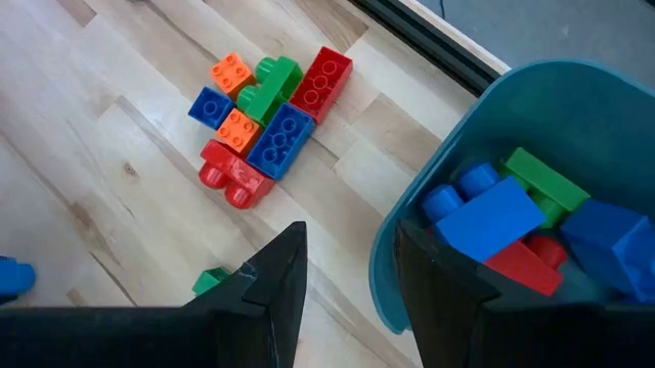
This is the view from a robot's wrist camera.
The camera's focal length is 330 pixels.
Input: Is it the surface at (448,48) or the surface at (59,87) that's closer to the camera?
Output: The surface at (448,48)
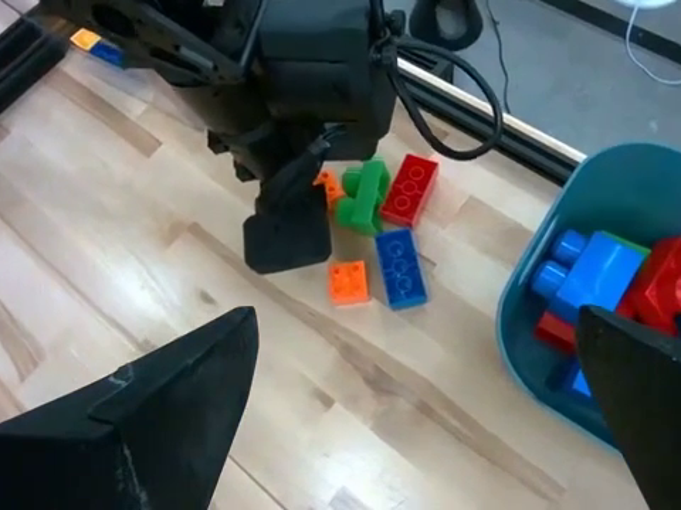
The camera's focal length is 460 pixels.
Input: Is it the surface at (24,167) or the surface at (31,369) that's closer to the camera?
Output: The surface at (31,369)
